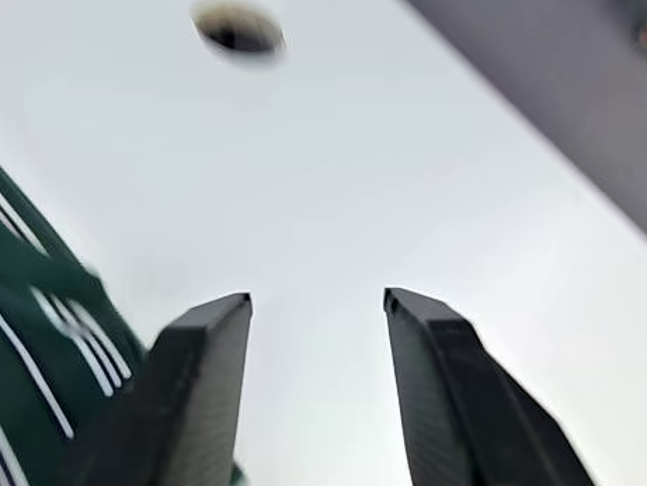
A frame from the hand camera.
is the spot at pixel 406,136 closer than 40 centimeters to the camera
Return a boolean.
true

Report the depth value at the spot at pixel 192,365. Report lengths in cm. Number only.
6.8

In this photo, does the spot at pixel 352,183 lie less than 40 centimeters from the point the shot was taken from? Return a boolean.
true

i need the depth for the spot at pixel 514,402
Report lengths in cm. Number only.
6.2

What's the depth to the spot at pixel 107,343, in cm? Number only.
17.8

